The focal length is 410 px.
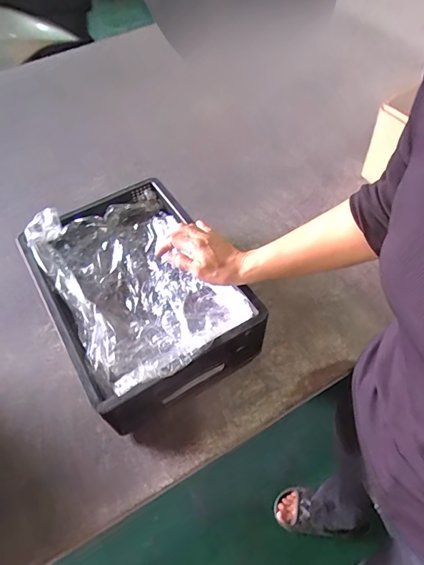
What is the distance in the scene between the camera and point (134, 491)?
0.530m

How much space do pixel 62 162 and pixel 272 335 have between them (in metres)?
0.943

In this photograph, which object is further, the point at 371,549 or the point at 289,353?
the point at 371,549

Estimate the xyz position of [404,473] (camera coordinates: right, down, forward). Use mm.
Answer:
(167, 165, 357)

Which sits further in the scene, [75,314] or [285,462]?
[285,462]

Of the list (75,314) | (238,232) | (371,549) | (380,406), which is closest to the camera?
(380,406)

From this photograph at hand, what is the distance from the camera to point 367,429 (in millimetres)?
434

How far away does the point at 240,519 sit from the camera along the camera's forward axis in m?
1.182

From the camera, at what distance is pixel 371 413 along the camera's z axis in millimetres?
424

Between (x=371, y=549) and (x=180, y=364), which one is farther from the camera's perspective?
(x=371, y=549)

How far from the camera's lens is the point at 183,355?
1.650 feet

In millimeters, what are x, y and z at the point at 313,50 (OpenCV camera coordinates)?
(440, -1013, 1798)

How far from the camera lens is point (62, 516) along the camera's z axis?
0.518m

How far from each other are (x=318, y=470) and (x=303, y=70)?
1586 millimetres

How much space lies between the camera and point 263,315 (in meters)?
0.543

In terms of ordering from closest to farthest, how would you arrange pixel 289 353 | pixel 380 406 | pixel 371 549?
pixel 380 406
pixel 289 353
pixel 371 549

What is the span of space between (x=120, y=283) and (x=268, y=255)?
9.85 inches

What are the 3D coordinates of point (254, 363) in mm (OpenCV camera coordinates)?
(64, 123, 625)

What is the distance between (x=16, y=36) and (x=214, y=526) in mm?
2009

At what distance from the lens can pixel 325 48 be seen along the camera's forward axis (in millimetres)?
1817

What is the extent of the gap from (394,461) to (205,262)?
1.006 feet

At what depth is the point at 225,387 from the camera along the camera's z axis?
1.984ft
